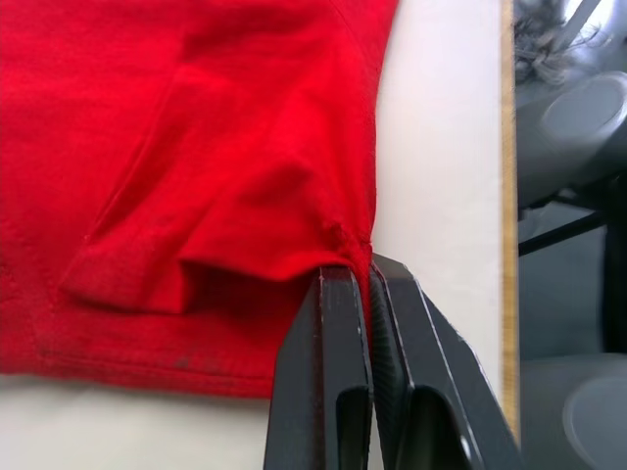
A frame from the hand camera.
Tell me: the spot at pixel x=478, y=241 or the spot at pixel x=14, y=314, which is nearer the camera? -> It's the spot at pixel x=14, y=314.
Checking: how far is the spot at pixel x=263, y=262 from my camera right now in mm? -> It's 92 millimetres away.
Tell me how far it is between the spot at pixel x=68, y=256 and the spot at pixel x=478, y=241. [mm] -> roughly 128 millimetres
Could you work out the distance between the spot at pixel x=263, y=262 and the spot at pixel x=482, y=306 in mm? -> I get 72 millimetres.
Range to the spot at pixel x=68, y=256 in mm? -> Close to 110 millimetres.
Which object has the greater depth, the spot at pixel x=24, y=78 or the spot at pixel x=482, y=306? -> That's the spot at pixel x=24, y=78.
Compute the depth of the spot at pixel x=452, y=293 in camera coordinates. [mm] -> It's about 121 millimetres away.
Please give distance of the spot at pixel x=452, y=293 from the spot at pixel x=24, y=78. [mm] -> Around 170 millimetres, point to point.
